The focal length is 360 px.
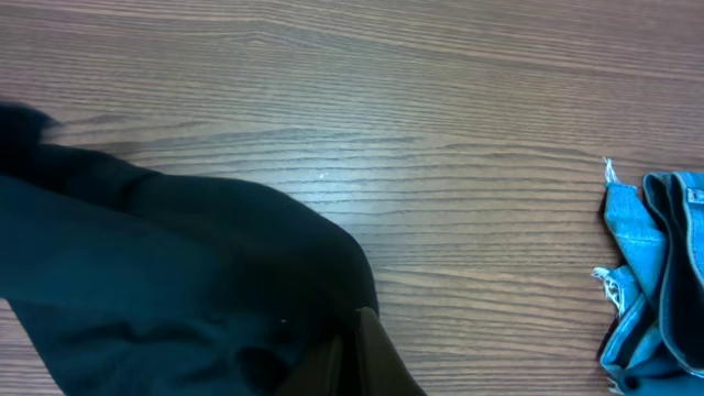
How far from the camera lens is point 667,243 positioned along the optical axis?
30.2cm

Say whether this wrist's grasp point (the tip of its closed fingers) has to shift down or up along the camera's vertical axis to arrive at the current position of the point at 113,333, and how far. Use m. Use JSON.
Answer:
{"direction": "down", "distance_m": 0.068}

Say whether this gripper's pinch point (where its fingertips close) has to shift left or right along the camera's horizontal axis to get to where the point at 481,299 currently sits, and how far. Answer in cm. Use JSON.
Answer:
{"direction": "right", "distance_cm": 11.7}

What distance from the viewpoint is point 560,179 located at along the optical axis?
0.337 meters

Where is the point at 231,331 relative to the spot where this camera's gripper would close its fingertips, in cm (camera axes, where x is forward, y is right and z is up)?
(17.3, -8.8, -6.7)

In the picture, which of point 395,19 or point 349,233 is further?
point 395,19

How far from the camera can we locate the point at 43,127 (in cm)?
30.3

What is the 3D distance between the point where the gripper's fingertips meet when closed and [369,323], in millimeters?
17

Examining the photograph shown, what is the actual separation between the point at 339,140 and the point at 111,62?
8.46 inches

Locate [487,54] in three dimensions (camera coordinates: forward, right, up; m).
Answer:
(0.348, 0.136, 0.139)

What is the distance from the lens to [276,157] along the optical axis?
12.46 inches

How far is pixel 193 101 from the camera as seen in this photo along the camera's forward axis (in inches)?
12.48

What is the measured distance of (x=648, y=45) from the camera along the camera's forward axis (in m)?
0.366

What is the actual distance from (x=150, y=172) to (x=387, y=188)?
20.6 centimetres

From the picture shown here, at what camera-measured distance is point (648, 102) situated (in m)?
0.357

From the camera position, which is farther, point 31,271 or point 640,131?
point 640,131

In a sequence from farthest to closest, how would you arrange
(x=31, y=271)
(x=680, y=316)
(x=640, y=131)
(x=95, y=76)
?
(x=640, y=131), (x=95, y=76), (x=680, y=316), (x=31, y=271)

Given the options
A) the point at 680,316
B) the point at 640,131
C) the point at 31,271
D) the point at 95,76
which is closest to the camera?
the point at 31,271

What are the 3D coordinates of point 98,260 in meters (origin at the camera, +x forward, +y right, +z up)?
(0.259, -0.183, -0.047)

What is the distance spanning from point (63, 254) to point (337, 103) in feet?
0.803

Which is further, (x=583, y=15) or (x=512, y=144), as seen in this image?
(x=583, y=15)

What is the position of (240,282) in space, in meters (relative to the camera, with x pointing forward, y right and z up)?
(0.268, -0.082, -0.065)

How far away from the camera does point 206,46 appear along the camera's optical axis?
1.065 feet

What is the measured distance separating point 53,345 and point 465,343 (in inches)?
12.83

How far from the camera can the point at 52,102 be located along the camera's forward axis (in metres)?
0.306

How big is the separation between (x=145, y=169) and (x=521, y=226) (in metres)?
0.338
